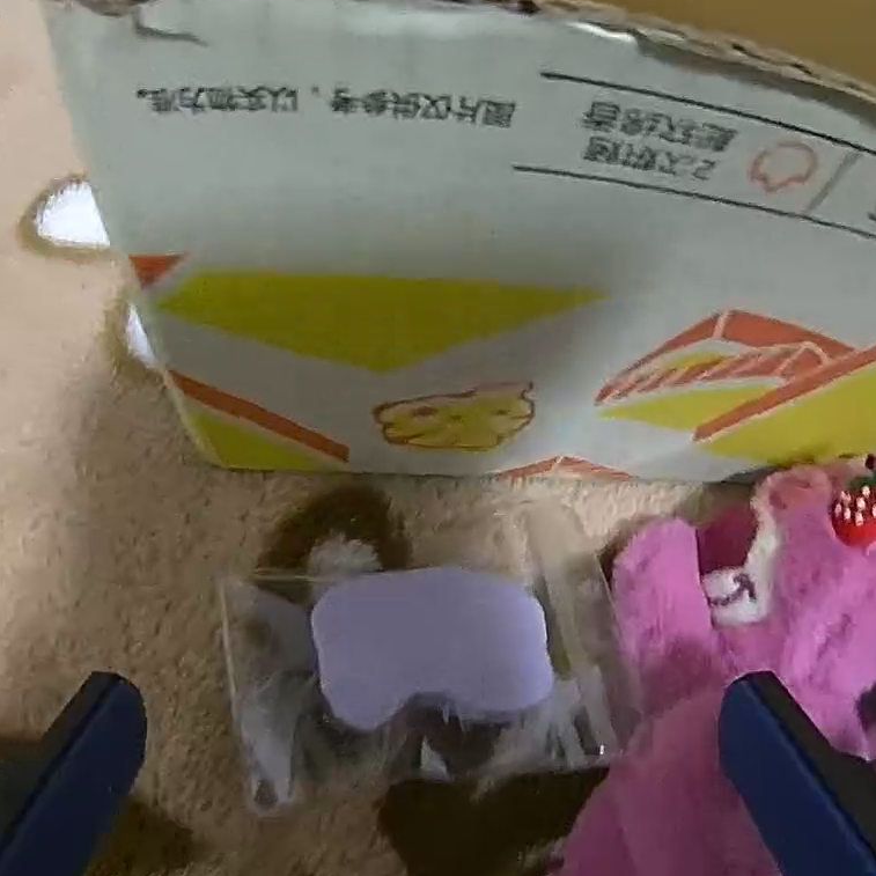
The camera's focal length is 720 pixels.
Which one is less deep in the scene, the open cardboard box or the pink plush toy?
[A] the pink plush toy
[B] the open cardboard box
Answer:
B
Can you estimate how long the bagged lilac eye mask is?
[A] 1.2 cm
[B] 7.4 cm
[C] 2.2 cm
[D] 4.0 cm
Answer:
D
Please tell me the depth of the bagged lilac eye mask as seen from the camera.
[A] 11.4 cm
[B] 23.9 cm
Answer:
A
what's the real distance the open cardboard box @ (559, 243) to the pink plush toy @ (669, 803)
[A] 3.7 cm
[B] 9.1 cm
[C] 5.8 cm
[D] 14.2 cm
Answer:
B
